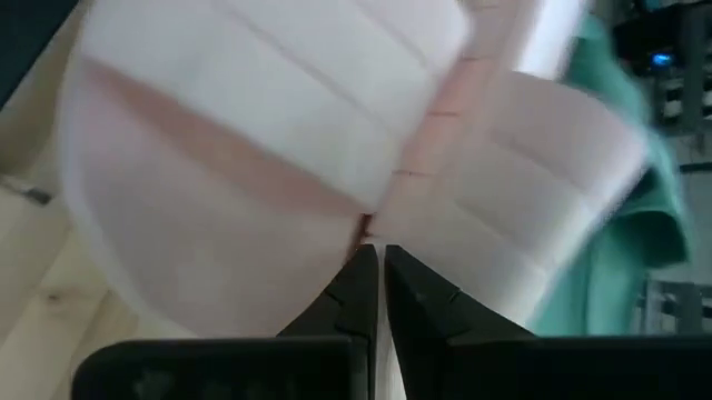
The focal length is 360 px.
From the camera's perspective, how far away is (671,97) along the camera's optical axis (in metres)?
2.776

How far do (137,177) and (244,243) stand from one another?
0.106 feet

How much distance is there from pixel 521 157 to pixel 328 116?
0.056m

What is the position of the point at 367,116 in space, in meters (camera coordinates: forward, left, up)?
(0.101, -0.004, 0.023)

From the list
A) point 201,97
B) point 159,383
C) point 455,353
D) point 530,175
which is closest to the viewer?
point 159,383

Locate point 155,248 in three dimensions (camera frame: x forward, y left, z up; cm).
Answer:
(9.1, 5.0, -1.3)

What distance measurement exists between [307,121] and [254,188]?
23 mm

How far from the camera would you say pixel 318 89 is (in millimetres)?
91

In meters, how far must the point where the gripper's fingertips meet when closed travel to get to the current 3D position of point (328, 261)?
0.021

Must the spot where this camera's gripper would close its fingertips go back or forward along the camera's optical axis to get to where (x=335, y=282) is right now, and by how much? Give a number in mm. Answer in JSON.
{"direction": "back", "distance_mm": 31}

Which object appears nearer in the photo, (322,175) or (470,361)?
(470,361)

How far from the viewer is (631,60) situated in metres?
2.919

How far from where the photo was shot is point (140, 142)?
0.274 ft

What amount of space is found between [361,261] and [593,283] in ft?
0.737

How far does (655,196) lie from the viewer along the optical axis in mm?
228

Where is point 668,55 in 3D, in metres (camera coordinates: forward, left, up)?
(2.762, -2.415, 1.095)

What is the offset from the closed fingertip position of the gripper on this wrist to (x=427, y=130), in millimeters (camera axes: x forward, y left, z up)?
(3, -12, 39)

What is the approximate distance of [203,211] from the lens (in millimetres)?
95

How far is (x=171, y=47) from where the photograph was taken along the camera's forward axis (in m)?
0.076

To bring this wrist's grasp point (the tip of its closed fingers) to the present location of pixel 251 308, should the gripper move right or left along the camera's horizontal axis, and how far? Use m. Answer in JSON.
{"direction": "left", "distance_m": 0.041}

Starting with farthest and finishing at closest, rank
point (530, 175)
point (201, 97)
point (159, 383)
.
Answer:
point (530, 175)
point (201, 97)
point (159, 383)

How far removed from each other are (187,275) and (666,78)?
149.97 inches

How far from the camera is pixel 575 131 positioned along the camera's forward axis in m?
0.101

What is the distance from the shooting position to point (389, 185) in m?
0.112

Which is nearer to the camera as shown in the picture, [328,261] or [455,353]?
[455,353]

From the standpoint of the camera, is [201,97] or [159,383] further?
[201,97]
